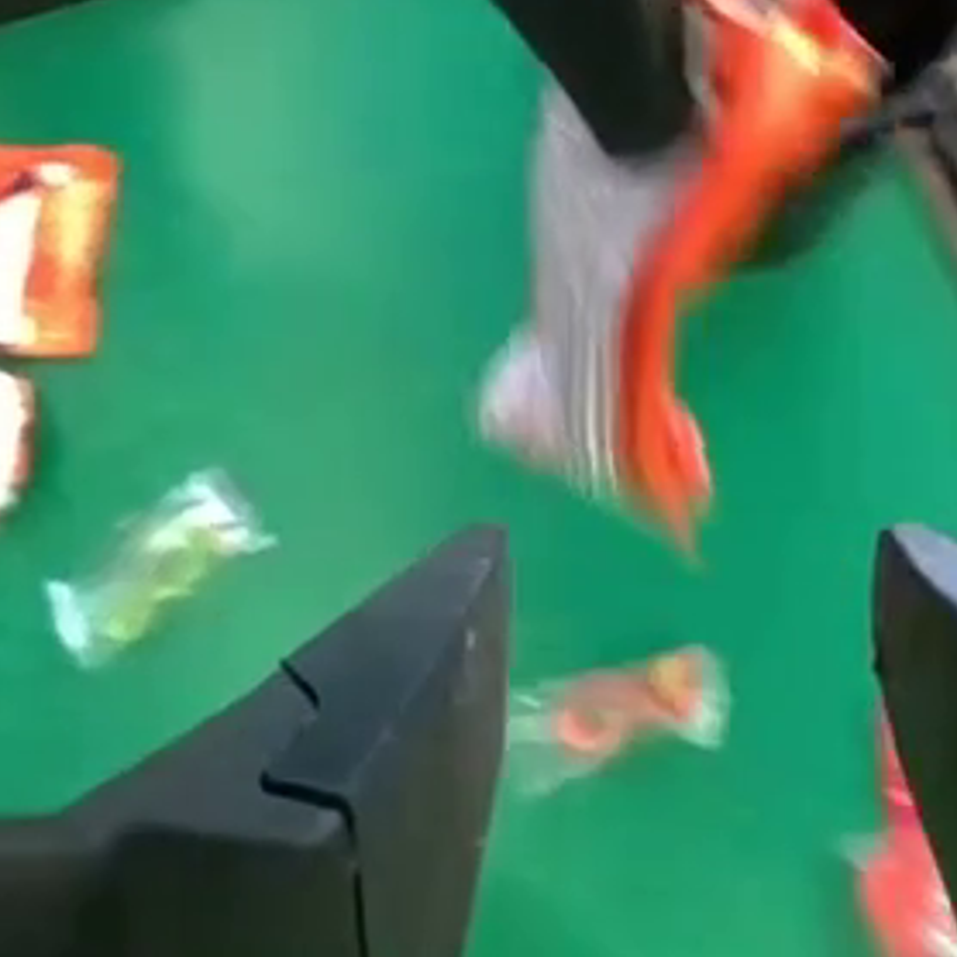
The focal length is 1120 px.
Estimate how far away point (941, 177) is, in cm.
45.1
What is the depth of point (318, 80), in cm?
46.9
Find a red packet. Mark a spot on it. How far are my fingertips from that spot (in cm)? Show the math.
Where the fingertips would meet: at (720, 591), depth ≈ 10.9 cm
Red packet: at (43, 204), depth ≈ 42.8 cm
Ahead = object depth − fingertip depth = 42.8 − 10.9 = 31.9 cm
Right of the fingertips ≈ -22.9 cm
Down from the fingertips ≈ -9.4 cm
Distance = √(ahead² + right² + down²) = √(31.9² + (-22.9)² + (-9.4)²) = 40.4 cm
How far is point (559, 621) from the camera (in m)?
0.388
